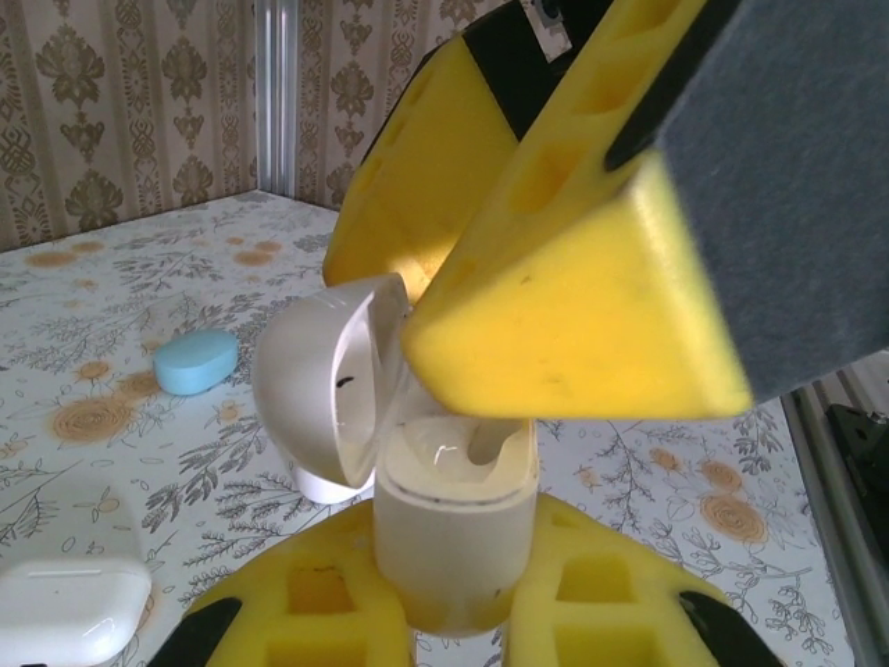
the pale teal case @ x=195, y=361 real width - 2 in
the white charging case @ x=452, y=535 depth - 2 in
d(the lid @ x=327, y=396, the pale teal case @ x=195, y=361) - 13 in
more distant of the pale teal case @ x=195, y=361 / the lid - The pale teal case
